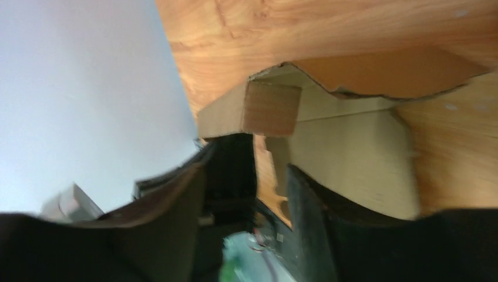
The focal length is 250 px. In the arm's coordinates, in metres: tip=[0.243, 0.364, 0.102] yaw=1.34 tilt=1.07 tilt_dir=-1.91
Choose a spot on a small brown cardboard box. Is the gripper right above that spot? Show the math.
Small brown cardboard box: at (313, 103)
Going straight down, the gripper lands at: (346, 122)
Offset right in the image ~ -0.034 m
Offset up in the image ~ -0.005 m (as if seen from straight overhead; perspective puts the point's pixel above the landing spot)
Image right, in the arm's axes = (cos(yaw), sin(yaw)) = (cos(1.34), sin(1.34)) = (0.229, 0.973)
Image up, in the arm's axes = (-sin(yaw), cos(yaw)) = (-0.973, 0.229)
Move = offset right * image right + offset up * image up = -0.034 * (0.229, 0.973) + (-0.005) * (-0.973, 0.229) = (-0.003, -0.034) m
Goal = tip + move = (0.243, 0.364) + (-0.003, -0.034) = (0.240, 0.330) m
Distance to move = sqrt((-0.003)**2 + (-0.034)**2) = 0.034 m
Lined up (within 0.02 m)? 0.034 >= 0.02, so no
